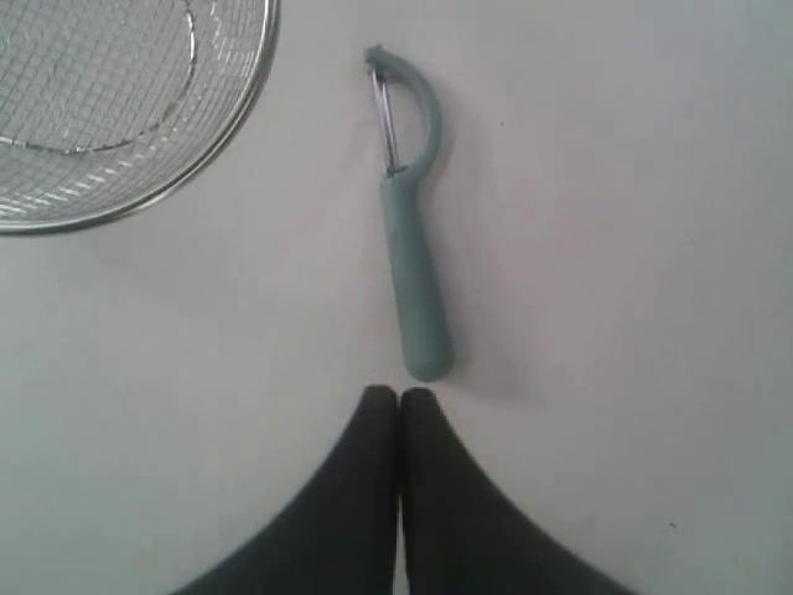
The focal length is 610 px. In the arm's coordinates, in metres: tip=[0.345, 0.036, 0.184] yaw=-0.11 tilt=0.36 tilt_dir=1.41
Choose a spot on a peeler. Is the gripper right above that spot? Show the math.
Peeler: pixel (428, 350)
Spot straight below the gripper: (379, 337)
Error right in the image ≈ 0.022 m
Error up in the image ≈ -0.004 m
Image right, in the arm's axes = (cos(yaw), sin(yaw)) = (cos(-0.11), sin(-0.11)) = (0.994, -0.110)
Image up, in the arm's axes = (-sin(yaw), cos(yaw)) = (0.110, 0.994)
Move = error right × image right + error up × image up = 0.022 × (0.994, -0.110) + (-0.004) × (0.110, 0.994) = (0.021, -0.006) m
Goal = tip + move = (0.345, 0.036) + (0.021, -0.006) = (0.366, 0.030) m
Length of the move = √(0.021² + (-0.006)²) = 0.022 m
Lined up (within 0.02 m)? 0.022 ≥ 0.02, so no
